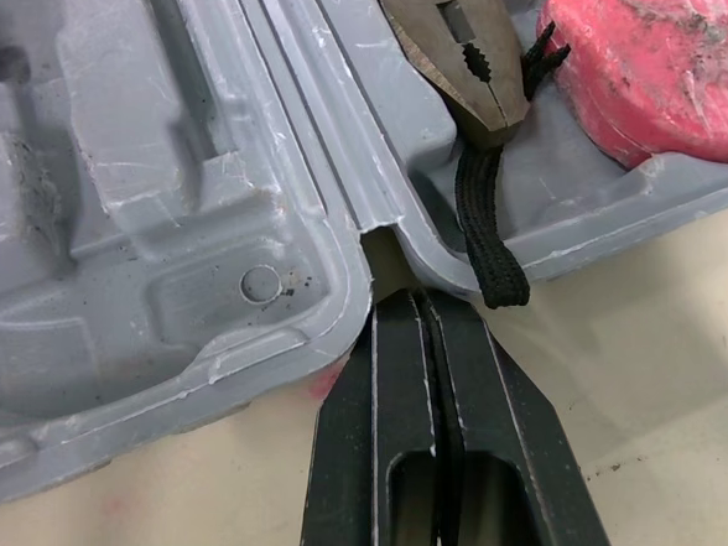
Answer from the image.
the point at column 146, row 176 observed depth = 8.9 centimetres
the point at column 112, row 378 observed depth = 8.9 centimetres
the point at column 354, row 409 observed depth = 6.5 centimetres
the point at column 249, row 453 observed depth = 9.0 centimetres
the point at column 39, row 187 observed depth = 9.2 centimetres
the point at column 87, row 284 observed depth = 9.4 centimetres
